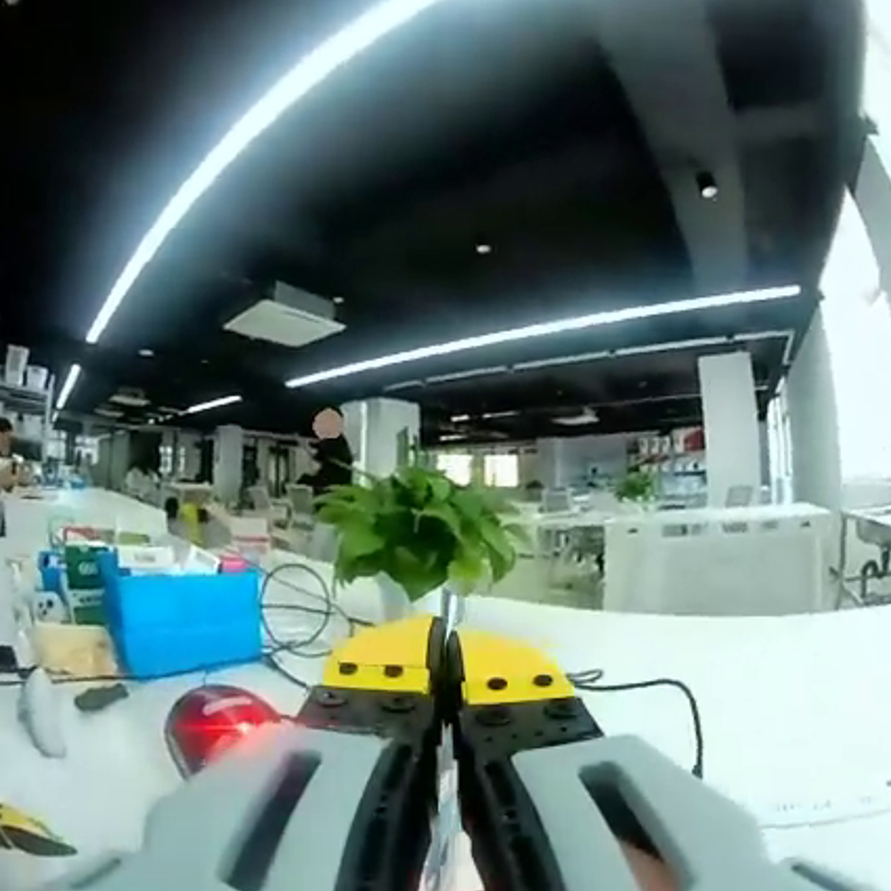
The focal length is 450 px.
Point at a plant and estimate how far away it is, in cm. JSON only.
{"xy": [424, 531], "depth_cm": 67.2}
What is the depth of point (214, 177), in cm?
185.8
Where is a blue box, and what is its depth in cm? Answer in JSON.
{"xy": [172, 621], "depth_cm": 42.8}
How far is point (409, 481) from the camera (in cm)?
71.7
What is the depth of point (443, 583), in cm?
67.2
